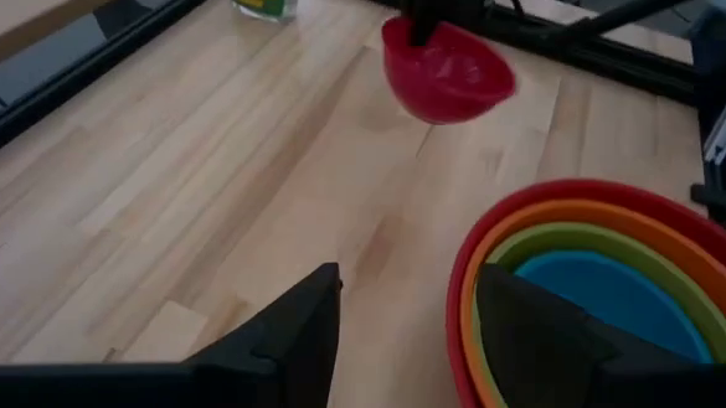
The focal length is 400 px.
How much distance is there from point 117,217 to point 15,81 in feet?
0.774

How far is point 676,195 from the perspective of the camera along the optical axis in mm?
468

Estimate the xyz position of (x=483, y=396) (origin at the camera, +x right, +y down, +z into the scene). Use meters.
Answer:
(0.070, 0.113, 0.228)

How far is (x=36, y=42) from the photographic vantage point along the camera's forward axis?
511 mm

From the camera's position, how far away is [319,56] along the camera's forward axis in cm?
56.3

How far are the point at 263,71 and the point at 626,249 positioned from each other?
0.459 metres

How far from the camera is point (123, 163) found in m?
0.431

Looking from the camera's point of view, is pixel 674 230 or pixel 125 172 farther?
pixel 125 172

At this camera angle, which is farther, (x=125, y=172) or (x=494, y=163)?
(x=494, y=163)

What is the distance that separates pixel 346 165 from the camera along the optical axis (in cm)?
45.3

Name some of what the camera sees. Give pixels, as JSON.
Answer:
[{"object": "pink bowl", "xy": [448, 77]}]

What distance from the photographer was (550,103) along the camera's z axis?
548 mm

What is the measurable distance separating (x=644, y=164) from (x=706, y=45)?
240 millimetres

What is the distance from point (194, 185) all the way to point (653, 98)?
639 millimetres

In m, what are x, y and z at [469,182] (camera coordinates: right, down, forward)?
(0.121, -0.024, 0.453)

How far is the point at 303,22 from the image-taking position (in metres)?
0.606

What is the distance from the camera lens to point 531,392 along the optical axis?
0.074 metres

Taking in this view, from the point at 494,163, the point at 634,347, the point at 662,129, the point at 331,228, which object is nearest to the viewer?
the point at 634,347
